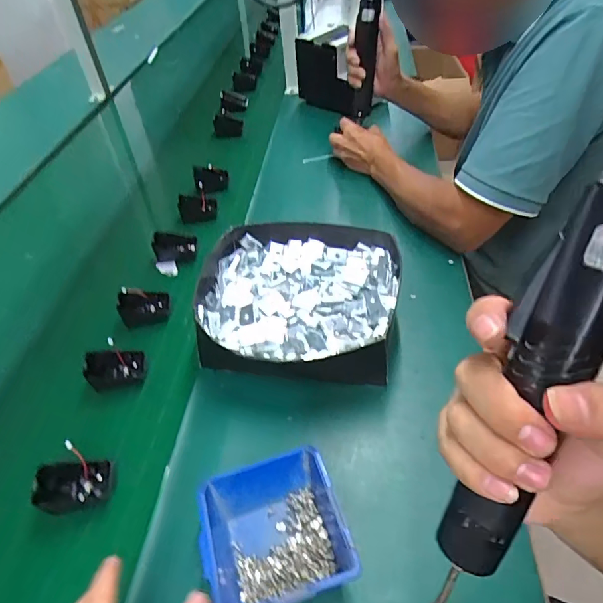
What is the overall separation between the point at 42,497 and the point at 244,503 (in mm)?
195

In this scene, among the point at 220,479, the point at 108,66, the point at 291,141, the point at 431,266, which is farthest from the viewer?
the point at 108,66

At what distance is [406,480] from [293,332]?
7.67 inches

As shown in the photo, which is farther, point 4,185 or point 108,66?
point 108,66

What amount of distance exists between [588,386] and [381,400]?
0.332 m

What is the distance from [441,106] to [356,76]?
0.212m

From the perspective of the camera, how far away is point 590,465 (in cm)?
20.7

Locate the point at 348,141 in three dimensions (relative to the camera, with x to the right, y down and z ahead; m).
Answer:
(0.086, -0.292, 0.827)

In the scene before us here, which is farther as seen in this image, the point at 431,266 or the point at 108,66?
the point at 108,66

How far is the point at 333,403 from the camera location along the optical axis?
0.512 meters

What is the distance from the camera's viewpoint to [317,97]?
104.6 centimetres

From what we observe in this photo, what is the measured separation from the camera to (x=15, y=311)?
165.3cm

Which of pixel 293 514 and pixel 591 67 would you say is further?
pixel 591 67

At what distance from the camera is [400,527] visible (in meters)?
0.412

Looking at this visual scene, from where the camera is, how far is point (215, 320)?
532 millimetres

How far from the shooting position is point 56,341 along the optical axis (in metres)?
1.169

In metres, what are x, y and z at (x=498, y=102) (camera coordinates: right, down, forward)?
(0.257, -0.259, 0.589)

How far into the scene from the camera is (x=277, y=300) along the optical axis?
1.777 feet

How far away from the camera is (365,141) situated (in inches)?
31.54

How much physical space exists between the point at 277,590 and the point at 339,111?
97.5cm

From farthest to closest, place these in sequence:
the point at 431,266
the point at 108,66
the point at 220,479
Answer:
the point at 108,66 > the point at 431,266 > the point at 220,479

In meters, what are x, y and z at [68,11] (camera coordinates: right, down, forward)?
(-0.587, -0.729, 1.136)

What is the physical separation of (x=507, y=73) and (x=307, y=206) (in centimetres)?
34.2
